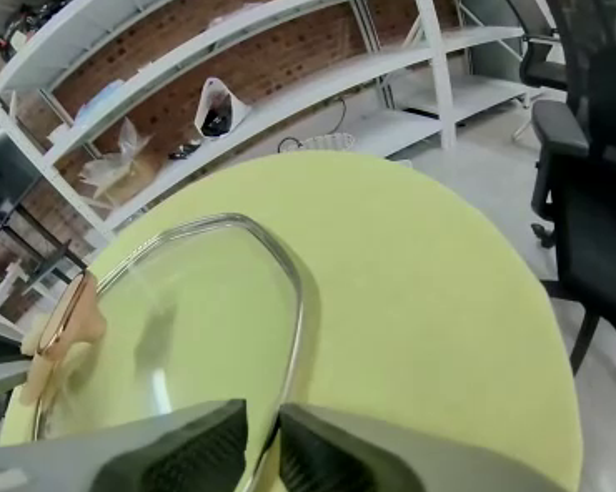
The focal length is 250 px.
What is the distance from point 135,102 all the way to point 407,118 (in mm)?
1773

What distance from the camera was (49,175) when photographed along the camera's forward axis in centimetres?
77.4

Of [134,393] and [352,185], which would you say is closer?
[134,393]

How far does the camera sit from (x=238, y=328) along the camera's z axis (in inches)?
5.56

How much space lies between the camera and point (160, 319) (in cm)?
16.7

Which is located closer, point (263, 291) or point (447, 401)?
point (447, 401)

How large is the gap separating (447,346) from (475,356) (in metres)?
0.014

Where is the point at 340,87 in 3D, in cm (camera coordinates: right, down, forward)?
(17.7, -77.6, 116.1)

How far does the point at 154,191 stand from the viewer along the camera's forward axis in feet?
3.499

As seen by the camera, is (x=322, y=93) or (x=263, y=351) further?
(x=322, y=93)

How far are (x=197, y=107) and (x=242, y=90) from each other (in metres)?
0.320

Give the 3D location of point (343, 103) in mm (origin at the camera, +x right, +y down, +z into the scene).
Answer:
(290, -1063, 1809)

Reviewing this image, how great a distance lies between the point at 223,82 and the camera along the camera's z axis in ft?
4.824

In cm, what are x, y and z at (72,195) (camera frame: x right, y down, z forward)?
(-109.0, -28.2, 87.4)

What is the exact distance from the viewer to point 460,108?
61.26 inches

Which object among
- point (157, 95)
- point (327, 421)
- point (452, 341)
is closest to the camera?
point (327, 421)

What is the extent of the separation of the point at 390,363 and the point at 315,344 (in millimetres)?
42

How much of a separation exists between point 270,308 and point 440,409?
10.2cm

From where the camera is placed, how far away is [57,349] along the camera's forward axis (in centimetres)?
10.1

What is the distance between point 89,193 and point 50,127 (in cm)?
53.6

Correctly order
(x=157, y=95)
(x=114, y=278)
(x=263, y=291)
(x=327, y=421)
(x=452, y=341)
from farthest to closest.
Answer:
(x=157, y=95) > (x=114, y=278) > (x=263, y=291) > (x=452, y=341) > (x=327, y=421)

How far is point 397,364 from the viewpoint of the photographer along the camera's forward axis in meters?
0.111

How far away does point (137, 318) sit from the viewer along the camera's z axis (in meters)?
0.177
